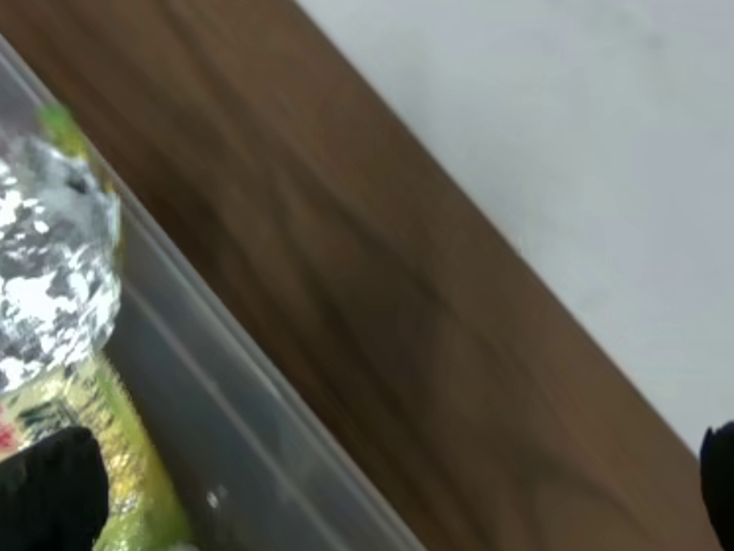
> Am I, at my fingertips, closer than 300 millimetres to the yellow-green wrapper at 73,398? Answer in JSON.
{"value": true}
